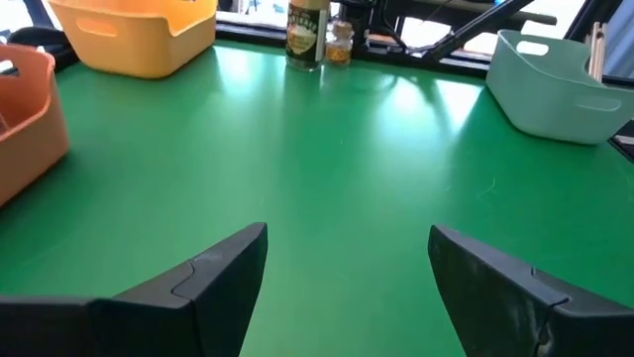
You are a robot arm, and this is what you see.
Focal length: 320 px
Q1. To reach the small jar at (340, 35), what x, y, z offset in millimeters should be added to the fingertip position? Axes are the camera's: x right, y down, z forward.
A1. (21, -242, 374)

